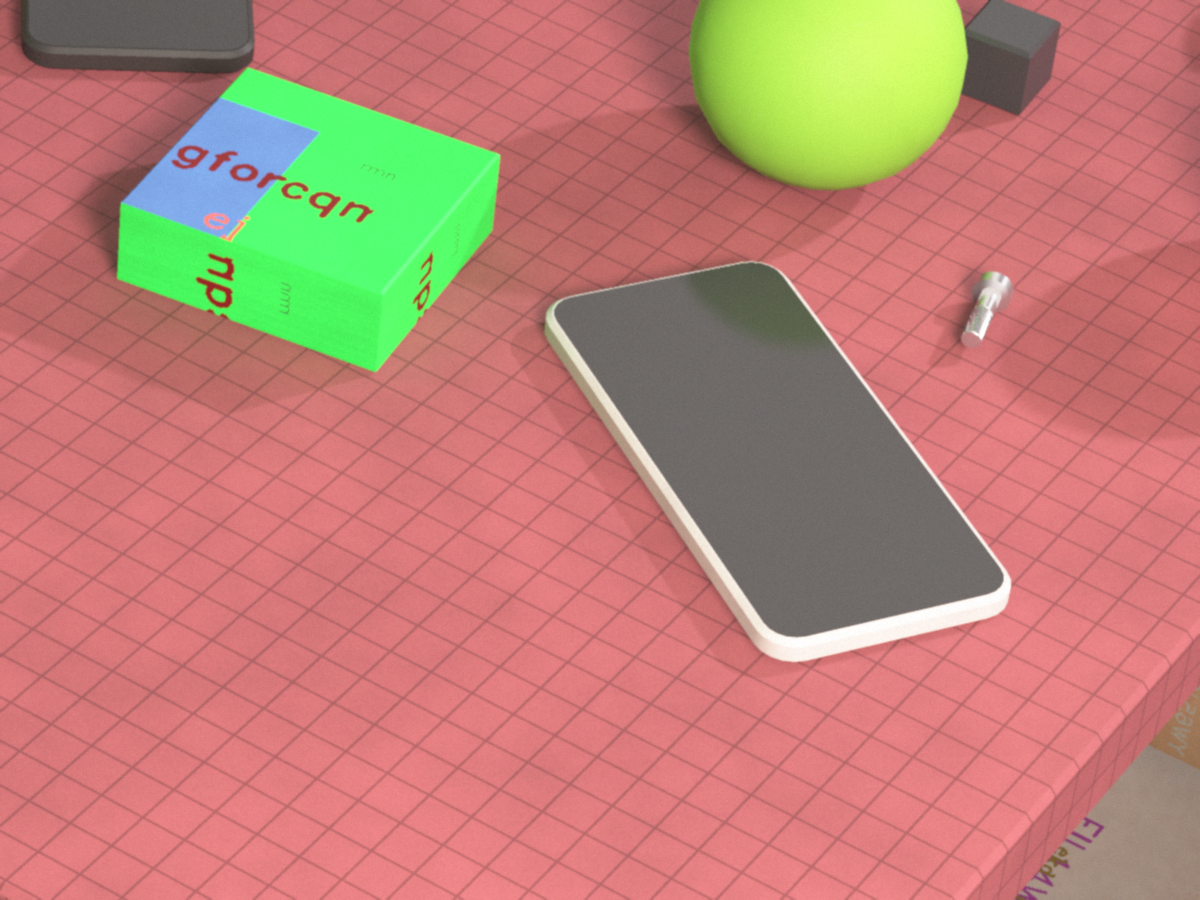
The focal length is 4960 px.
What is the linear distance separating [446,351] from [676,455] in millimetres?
80

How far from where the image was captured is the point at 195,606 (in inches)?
50.74

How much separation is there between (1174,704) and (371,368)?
0.783ft

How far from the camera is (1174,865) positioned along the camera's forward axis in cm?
253.4

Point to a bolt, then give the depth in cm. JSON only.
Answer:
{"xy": [988, 302], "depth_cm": 140.9}

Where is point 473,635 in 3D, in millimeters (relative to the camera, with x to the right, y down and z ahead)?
(-33, 48, 1291)

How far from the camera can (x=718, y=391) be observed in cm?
136.6

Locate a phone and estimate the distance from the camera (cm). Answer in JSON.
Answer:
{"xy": [776, 461], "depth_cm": 134.5}

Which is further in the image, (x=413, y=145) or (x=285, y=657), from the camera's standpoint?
(x=413, y=145)

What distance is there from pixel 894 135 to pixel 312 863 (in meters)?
0.319

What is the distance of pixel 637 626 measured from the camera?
1300mm

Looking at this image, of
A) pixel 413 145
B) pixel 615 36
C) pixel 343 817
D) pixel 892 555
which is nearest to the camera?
pixel 343 817

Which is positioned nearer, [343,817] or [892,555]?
[343,817]

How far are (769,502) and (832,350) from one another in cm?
7.1

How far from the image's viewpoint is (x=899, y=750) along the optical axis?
4.175ft

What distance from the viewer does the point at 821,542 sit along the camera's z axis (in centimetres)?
132.1

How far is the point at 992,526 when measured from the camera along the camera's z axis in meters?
1.346

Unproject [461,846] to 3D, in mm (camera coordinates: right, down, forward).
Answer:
(-34, 98, 1229)

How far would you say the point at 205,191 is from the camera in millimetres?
1381
